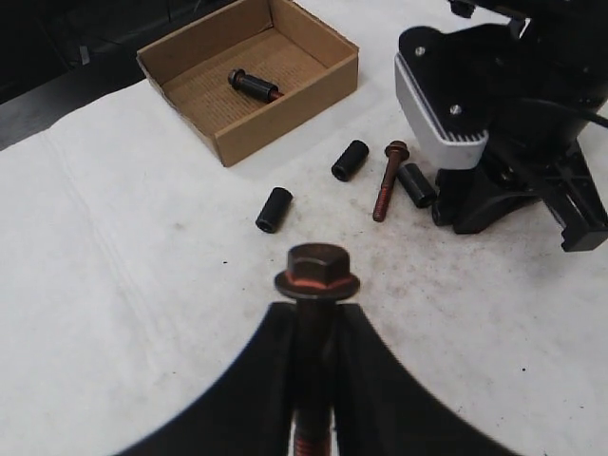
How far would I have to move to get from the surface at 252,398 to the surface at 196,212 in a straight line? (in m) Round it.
approx. 0.32 m
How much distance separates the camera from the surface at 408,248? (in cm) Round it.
approx. 34 cm
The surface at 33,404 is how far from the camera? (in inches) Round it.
approx. 12 in
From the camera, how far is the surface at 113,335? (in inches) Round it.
approx. 13 in
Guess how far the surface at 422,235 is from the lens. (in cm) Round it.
approx. 35 cm
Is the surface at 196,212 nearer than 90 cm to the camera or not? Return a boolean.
true
